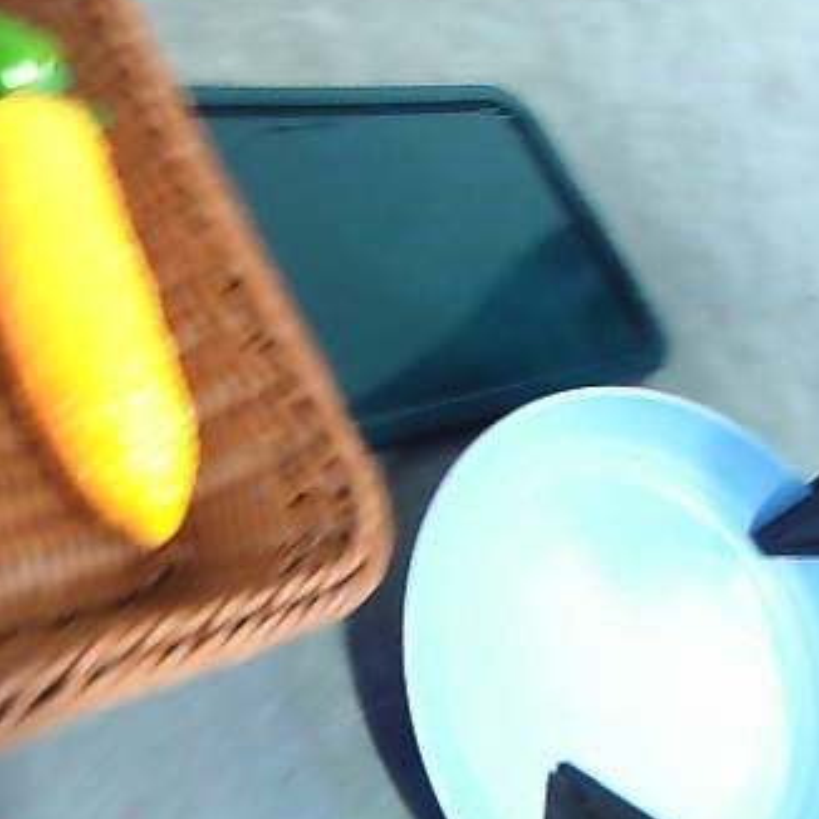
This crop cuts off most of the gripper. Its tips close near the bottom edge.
Prompt: To line the hand up with the tray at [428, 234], how far left or right, and how far up or down in centimetres? Answer in JSON. Positive means right and down.
Response: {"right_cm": 7.3, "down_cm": -1.6}

Prompt: Hey, is the hand aimed at the basket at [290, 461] to within about 1.6 cm? Answer in JSON.
Response: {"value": false}

Prompt: Is the gripper's aim off the corn by no more than 2.9 cm? Answer in JSON.
Response: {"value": false}

Prompt: The tray — how far ahead of the fingertips along the approach axis in centimetres? Answer in JSON.
Response: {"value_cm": 40.4}

